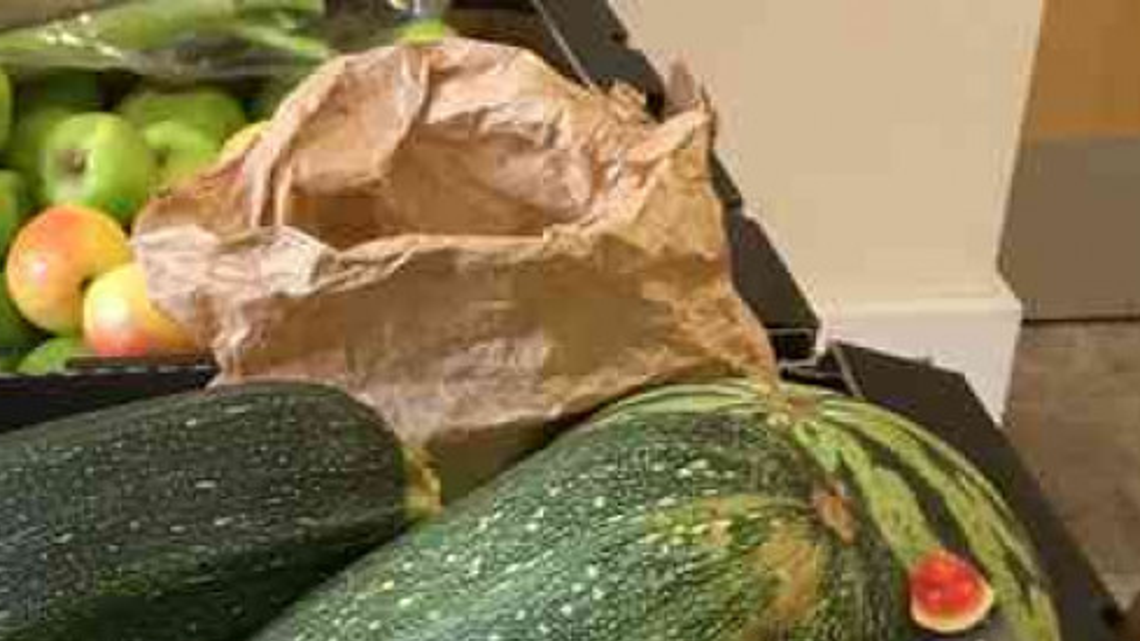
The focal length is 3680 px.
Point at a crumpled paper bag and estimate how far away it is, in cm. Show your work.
Position in the image: (458, 250)
Endpoints: (136, 231), (728, 264)
Apparent span = √((728 − 136)² + (264 − 231)²) = 593 px
True span ≈ 19.9 cm
Distance = focal length × true span / apparent span = 3680 × 19.9 / 593 = 123.5 cm
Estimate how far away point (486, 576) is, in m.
1.041
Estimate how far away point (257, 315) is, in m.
1.223
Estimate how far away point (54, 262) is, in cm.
144.3
